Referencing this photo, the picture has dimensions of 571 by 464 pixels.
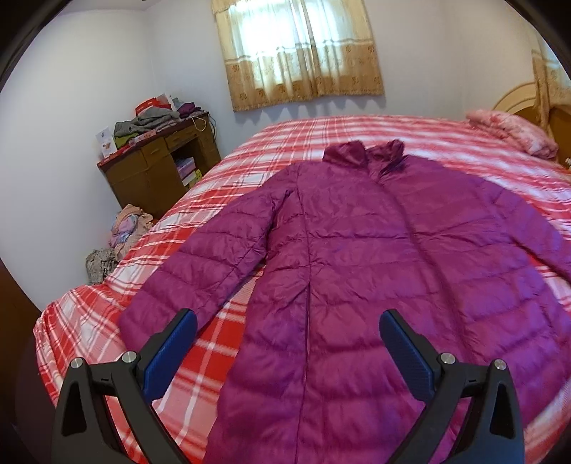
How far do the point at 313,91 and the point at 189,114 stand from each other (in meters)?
1.220

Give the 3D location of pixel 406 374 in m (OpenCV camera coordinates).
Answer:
(0.050, 0.054, 0.071)

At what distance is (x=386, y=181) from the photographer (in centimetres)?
37.5

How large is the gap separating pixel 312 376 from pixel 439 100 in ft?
8.255

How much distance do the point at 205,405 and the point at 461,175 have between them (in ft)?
1.787

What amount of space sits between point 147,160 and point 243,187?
50.61 inches

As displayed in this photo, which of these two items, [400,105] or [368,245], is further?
[400,105]

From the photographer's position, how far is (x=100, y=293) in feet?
0.949

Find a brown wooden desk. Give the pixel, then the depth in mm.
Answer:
(157,171), 1380 mm

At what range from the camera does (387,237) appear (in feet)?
0.838

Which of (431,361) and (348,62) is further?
(348,62)

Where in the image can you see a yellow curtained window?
(300, 54)

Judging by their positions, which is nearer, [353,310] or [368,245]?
[353,310]

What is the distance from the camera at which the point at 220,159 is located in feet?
7.456

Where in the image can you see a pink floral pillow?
(510, 132)

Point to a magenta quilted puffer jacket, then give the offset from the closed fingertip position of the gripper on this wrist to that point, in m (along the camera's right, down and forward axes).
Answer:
[357,271], offset (0.074, -0.008, 0.091)

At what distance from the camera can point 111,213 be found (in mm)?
1432

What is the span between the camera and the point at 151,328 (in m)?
0.217

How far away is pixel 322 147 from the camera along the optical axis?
66.3cm

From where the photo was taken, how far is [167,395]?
0.567 ft

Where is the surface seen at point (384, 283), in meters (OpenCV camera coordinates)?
(0.099, 0.038, 0.204)
